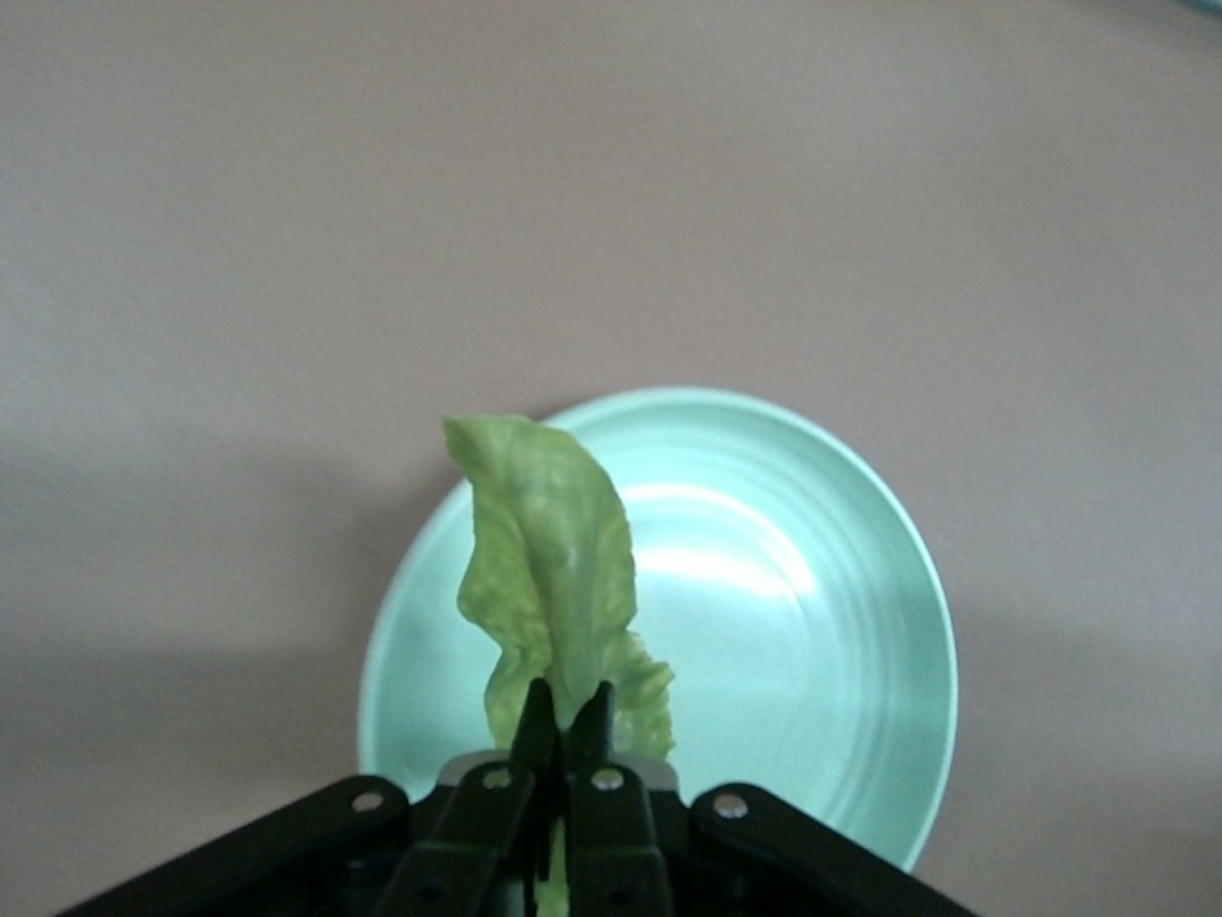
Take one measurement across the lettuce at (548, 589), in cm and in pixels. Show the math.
True size ≈ 3.6 cm
Edge pixels: (460, 612), (632, 568)
Size in the image = √((632 - 460)² + (612 - 568)²) = 178 px
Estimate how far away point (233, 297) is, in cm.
22.7
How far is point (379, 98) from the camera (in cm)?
24.3
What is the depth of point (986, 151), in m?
0.32
